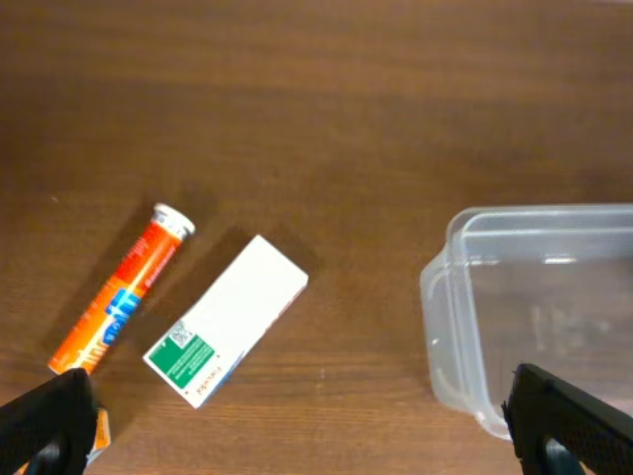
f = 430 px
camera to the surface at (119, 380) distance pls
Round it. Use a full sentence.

Measured from the camera, the surface at (119, 380) is 31 centimeters away.

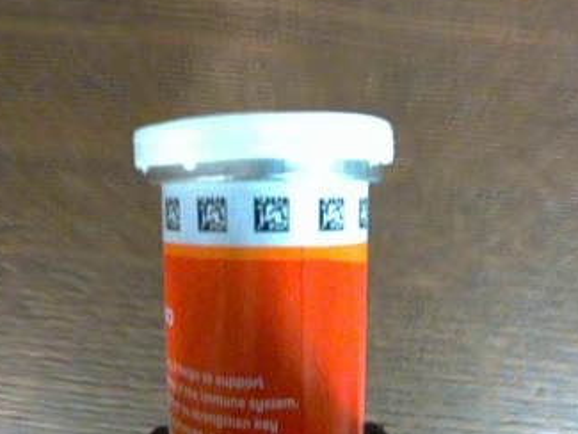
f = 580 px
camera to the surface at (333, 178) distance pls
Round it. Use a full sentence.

Measured from the camera, the surface at (333, 178) is 7 centimeters away.

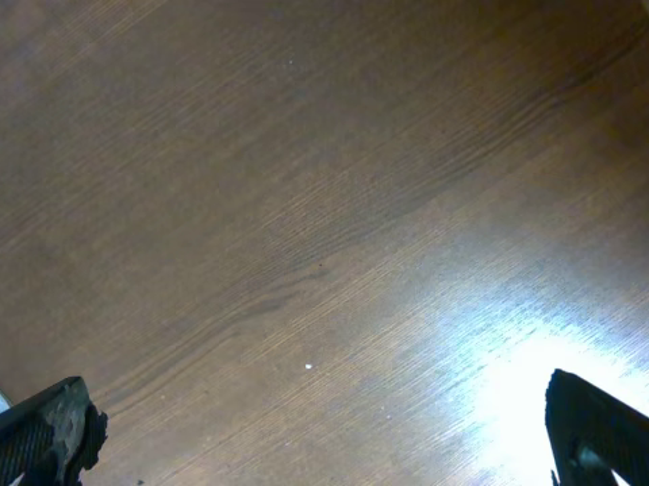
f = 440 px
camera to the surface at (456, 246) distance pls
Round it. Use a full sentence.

Measured from the camera, the surface at (456, 246) is 39 centimeters away.

